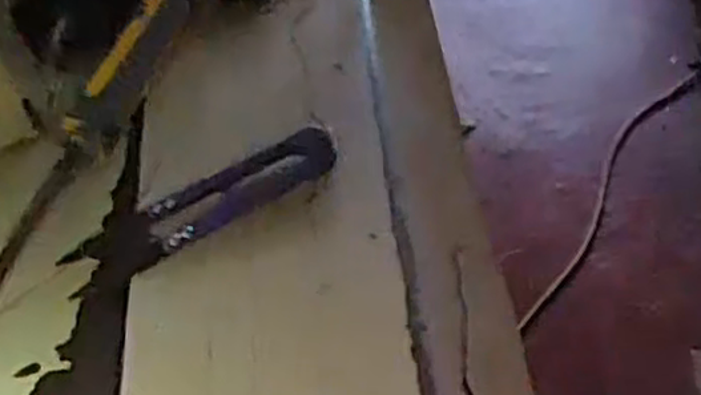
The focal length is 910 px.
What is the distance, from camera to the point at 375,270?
30.7 cm

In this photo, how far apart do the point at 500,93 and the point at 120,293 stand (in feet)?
3.877

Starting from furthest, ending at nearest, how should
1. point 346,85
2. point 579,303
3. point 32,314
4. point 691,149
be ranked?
point 691,149 > point 579,303 > point 346,85 > point 32,314

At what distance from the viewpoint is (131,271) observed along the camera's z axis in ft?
1.064

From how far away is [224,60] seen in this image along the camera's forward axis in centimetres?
38.5

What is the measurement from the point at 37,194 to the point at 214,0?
0.121 m

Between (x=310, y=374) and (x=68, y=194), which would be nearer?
(x=310, y=374)

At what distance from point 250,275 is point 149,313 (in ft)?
0.113

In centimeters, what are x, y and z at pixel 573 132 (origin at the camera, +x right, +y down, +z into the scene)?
(34.6, -10.0, 138.1)

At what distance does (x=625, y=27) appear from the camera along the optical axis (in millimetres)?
1515

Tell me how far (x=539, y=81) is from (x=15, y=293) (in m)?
1.218

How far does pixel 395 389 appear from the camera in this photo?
10.90 inches

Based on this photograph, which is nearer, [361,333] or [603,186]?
[361,333]

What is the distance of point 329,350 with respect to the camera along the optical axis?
29.1cm

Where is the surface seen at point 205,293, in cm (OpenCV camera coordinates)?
(-4.7, 3.1, 30.9)

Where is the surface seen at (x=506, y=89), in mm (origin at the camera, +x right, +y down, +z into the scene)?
(252, -174, 1447)

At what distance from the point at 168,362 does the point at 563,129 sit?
116.8 cm

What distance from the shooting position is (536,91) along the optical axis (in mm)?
1438

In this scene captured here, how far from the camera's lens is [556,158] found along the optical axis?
137.4 cm

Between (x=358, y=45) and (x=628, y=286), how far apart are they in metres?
0.941

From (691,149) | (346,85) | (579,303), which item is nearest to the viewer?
(346,85)

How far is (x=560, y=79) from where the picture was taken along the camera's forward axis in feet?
4.743

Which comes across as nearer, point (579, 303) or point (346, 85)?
point (346, 85)
